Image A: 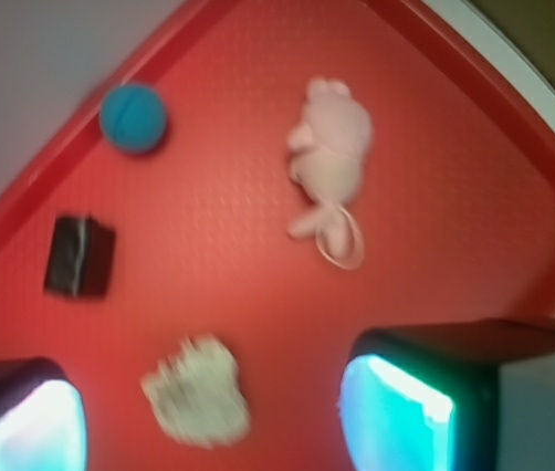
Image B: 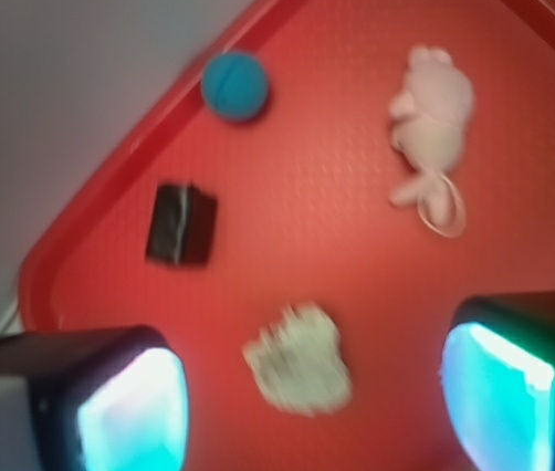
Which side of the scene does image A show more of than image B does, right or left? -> Right
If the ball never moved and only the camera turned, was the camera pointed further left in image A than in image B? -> No
